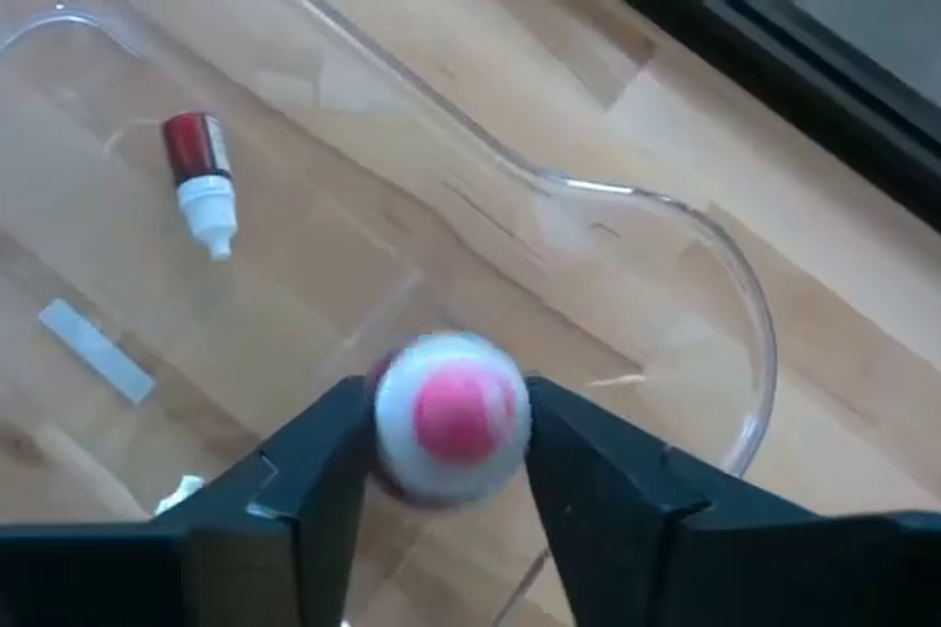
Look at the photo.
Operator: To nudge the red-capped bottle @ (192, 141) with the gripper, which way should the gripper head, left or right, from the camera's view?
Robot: left
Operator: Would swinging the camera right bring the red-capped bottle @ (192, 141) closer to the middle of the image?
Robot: no
